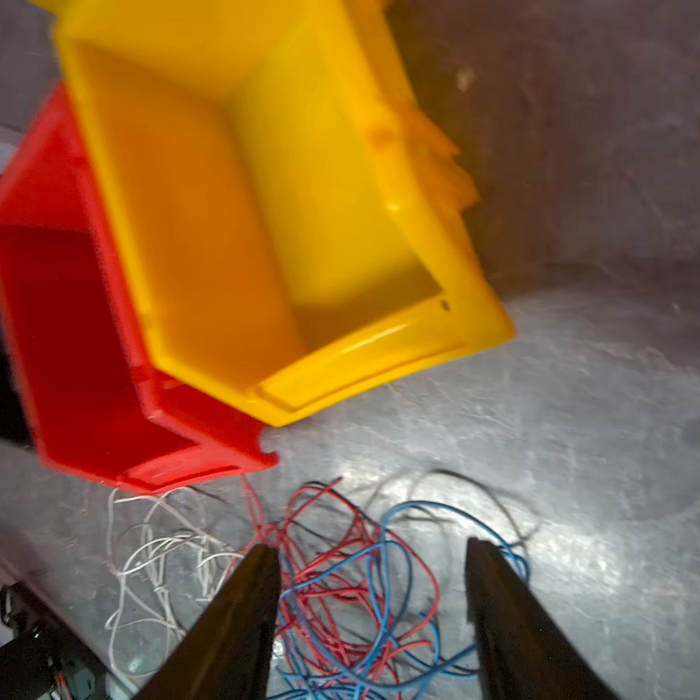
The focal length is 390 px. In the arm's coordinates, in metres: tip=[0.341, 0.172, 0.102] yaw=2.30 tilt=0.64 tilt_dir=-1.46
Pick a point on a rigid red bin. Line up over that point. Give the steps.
Rigid red bin: at (126, 429)
Going straight down, the gripper lands at: (478, 445)
Gap right in the image ≈ -0.210 m
Gap up in the image ≈ -0.019 m, ignoring height (the point only appears above the landing spot because of the viewpoint)
Image right, in the arm's axes = (cos(yaw), sin(yaw)) = (cos(2.30), sin(2.30)) = (-0.666, 0.746)
Image up, in the arm's axes = (-sin(yaw), cos(yaw)) = (-0.746, -0.666)
Move = gap right * image right + gap up * image up = -0.210 * (-0.666, 0.746) + (-0.019) * (-0.746, -0.666) = (0.154, -0.144) m
New position = tip + move = (0.341, 0.172) + (0.154, -0.144) = (0.495, 0.028) m
Distance to move = sqrt(0.154^2 + (-0.144)^2) = 0.211 m
Lined up before the move (within 0.02 m)? 0.211 >= 0.02, so no
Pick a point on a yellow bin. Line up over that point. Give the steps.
Yellow bin: at (286, 191)
Going straight down, the gripper lands at: (478, 445)
Gap right in the image ≈ -0.103 m
Gap up in the image ≈ 0.112 m
Image right, in the arm's axes = (cos(yaw), sin(yaw)) = (cos(2.30), sin(2.30)) = (-0.666, 0.746)
Image up, in the arm's axes = (-sin(yaw), cos(yaw)) = (-0.746, -0.666)
Move = gap right * image right + gap up * image up = -0.103 * (-0.666, 0.746) + 0.112 * (-0.746, -0.666) = (-0.015, -0.151) m
New position = tip + move = (0.341, 0.172) + (-0.015, -0.151) = (0.326, 0.021) m
Distance to move = sqrt((-0.015)^2 + (-0.151)^2) = 0.152 m
Lined up before the move (within 0.02 m)? 0.152 >= 0.02, so no
